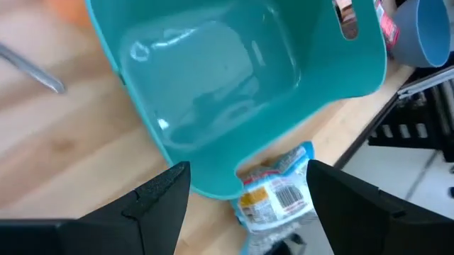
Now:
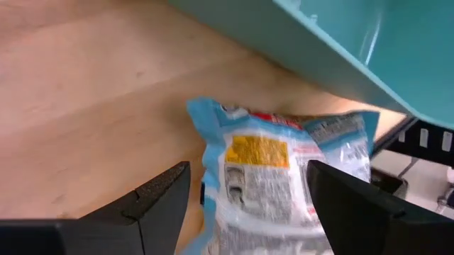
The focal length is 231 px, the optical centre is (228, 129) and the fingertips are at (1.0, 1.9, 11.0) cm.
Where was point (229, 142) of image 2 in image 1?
[239, 198]
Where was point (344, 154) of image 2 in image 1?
[295, 176]
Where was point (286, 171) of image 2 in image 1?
[268, 199]
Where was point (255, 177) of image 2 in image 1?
[254, 208]
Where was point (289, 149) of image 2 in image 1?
[266, 188]
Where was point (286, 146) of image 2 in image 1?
[263, 187]
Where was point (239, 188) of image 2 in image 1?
[251, 214]
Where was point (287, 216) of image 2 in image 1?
[275, 217]
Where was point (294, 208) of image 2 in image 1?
[276, 213]
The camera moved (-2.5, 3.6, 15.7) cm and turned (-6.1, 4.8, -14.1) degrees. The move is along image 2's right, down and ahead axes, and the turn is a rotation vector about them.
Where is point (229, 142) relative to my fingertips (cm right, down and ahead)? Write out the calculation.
In image 1: (239, 198)
Lens distortion: small, but there's too little parallax to triangulate reliably
Depth ≈ 11.8 cm
Right of the camera = (x − centre x) × depth / focal length = (229 − 228) × 11.8 / 231 = 0.1 cm
Down from the camera = (y − centre y) × depth / focal length = (142 − 129) × 11.8 / 231 = 0.7 cm
Offset = (right, down, depth) − fingertips = (0.1, 0.7, 11.8) − (1.0, 1.9, 11.0) = (-0.9, -1.2, 0.8) cm
Is that point where the fingertips would close? maybe
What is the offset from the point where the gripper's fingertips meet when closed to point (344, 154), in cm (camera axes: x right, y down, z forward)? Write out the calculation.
In image 1: (295, 176)
Lens distortion: small
Without the rotation = (295, 176) rotated by (6.1, -4.8, 14.1) degrees = (264, 162)
Disparity in x = 264 − 344 = -80 px
Pixels from centre = 264 − 228 = 36 px
Depth = (focal length × move right − pixels from centre × move ahead) / disparity = (231 × (-2.5) − 36 × 15.7) / (-80) = (-577.5 − 565.2) / (-80) = -1142.7 / (-80) = 14.3 cm
Right of the camera = (x − centre x) × depth / focal length = (344 − 228) × 14.3 / 231 = 7.2 cm
Down from the camera = (y − centre y) × depth / focal length = (154 − 129) × 14.3 / 231 = 1.5 cm
Offset = (right, down, depth) − fingertips = (7.2, 1.5, 14.3) − (1.0, 1.9, 11.0) = (6.2, -0.4, 3.3) cm
Is that point where the fingertips would close? no
